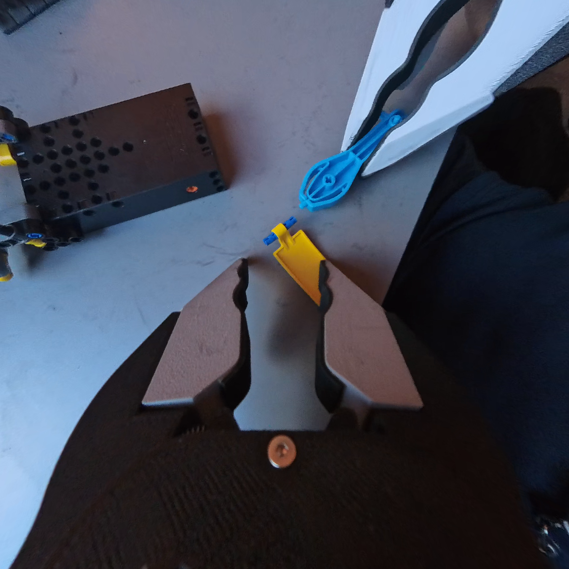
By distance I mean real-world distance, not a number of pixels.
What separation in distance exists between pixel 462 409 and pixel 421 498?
0.092 ft

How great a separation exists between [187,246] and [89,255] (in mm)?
62

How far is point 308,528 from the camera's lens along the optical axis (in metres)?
0.04

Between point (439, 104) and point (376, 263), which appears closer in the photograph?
point (439, 104)

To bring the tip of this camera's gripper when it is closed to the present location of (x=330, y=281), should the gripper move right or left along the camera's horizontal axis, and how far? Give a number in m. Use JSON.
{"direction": "right", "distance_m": 0.021}

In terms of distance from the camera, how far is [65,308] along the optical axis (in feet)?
0.49

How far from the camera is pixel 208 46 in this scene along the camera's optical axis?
0.17 meters

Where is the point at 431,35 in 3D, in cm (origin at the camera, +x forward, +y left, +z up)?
(11.7, -7.2, 12.2)

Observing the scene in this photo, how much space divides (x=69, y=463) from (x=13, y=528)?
0.556 ft

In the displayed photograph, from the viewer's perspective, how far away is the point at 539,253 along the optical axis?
0.15 meters

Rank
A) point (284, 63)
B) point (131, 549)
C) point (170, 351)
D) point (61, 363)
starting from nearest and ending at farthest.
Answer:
point (131, 549)
point (170, 351)
point (61, 363)
point (284, 63)

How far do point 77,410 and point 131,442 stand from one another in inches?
5.17

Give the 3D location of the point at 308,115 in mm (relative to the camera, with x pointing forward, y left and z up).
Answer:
(166, -17, 118)

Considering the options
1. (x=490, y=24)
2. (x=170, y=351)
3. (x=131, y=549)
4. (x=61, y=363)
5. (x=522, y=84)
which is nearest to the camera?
(x=131, y=549)

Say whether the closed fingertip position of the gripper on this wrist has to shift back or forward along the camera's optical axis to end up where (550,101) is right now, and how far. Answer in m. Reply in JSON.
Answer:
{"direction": "forward", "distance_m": 0.295}

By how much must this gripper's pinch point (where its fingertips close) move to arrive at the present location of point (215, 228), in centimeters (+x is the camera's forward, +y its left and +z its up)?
(0.4, 4.5, 2.2)

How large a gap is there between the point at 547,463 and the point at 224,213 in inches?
8.44

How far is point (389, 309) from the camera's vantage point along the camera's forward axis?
0.671 feet

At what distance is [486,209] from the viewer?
21.7cm

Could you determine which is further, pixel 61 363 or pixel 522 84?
pixel 522 84

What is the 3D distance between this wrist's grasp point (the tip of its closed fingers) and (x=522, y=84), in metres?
1.30

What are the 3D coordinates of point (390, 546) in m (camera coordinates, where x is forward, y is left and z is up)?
(0.039, -0.017, -0.042)

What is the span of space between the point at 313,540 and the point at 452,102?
6.40 inches

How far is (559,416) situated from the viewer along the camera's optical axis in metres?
0.11

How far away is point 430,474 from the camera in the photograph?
4.7cm

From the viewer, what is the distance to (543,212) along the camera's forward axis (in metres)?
0.17

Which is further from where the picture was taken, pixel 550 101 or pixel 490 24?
pixel 550 101
